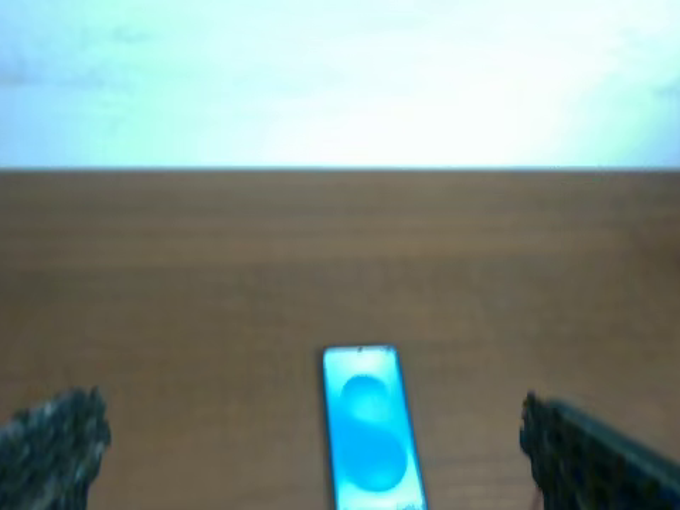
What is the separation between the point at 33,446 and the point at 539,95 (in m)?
0.624

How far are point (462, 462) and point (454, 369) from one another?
9.0 centimetres

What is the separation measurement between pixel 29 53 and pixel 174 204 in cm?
20.4

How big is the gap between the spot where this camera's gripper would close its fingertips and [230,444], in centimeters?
34.0

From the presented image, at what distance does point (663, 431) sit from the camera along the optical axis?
18.29 inches

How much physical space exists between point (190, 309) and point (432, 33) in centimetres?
38.2

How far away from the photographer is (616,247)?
0.611 meters

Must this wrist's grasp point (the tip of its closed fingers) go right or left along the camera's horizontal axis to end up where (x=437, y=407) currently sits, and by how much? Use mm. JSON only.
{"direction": "right", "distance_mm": 97}

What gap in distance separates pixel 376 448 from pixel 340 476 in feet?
0.130

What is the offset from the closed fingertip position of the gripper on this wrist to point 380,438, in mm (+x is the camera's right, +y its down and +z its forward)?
(40, 129, 315)

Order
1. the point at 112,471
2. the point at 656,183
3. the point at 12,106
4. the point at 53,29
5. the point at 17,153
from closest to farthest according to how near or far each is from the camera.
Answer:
the point at 112,471
the point at 53,29
the point at 12,106
the point at 17,153
the point at 656,183

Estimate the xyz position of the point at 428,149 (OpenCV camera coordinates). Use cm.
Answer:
(11.8, -14.1, 62.1)

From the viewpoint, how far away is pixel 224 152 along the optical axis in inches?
22.38

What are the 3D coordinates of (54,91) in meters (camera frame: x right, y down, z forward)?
(-0.299, -0.171, 0.468)

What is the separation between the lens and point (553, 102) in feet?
1.927

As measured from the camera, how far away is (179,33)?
17.44 inches

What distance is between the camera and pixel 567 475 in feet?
0.284

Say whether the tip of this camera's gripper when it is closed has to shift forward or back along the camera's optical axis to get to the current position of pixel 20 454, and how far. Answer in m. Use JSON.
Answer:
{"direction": "back", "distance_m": 0.026}

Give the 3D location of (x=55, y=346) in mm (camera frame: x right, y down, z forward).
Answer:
(-268, 86, 421)

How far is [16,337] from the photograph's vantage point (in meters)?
0.419

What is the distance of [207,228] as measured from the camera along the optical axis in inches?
20.79

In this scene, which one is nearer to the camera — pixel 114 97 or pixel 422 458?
pixel 422 458

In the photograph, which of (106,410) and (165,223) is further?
(165,223)

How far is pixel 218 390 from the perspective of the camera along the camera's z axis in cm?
42.1

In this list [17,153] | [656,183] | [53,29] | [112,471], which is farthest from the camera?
[656,183]

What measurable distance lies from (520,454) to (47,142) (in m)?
0.601

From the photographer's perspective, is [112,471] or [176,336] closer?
[112,471]
